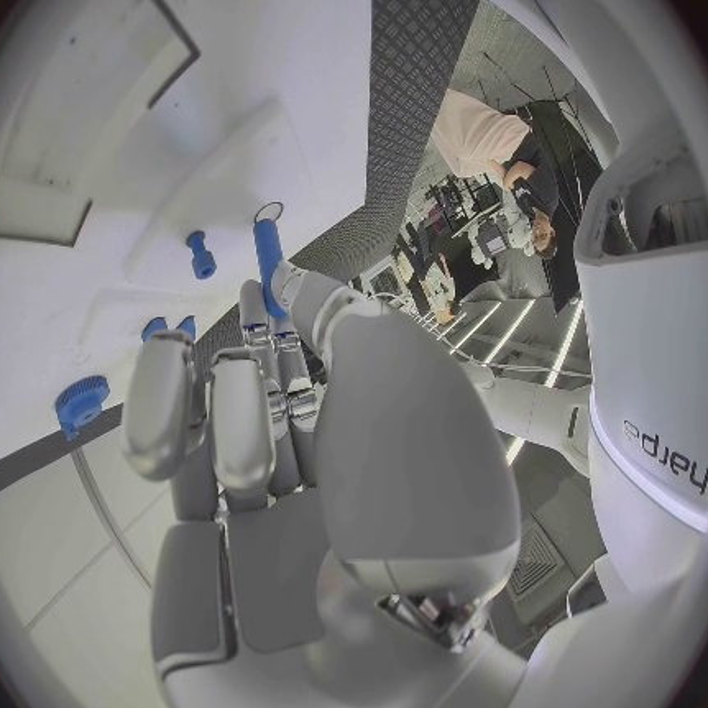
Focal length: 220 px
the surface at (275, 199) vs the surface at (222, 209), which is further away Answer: the surface at (275, 199)
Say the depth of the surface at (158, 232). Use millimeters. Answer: 78 mm
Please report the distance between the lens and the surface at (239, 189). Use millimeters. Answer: 98 mm
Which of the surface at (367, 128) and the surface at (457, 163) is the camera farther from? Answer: the surface at (457, 163)
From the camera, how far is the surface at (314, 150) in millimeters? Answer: 110 mm
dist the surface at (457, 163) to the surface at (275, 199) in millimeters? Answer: 1442 mm
